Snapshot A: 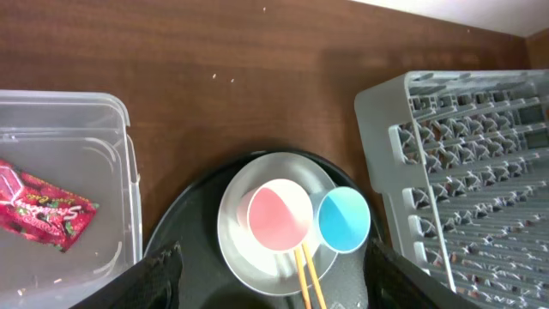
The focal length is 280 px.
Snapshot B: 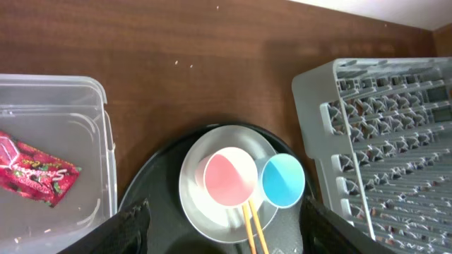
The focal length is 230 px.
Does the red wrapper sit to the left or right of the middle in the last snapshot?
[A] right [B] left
[B] left
